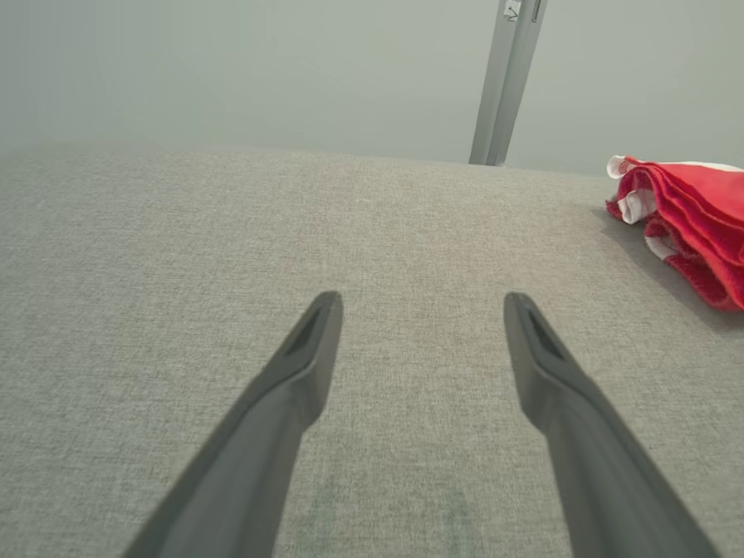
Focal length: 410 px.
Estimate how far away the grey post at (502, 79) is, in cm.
64.4
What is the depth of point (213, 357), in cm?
18.0
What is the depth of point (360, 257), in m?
0.24
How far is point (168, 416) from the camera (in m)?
0.16
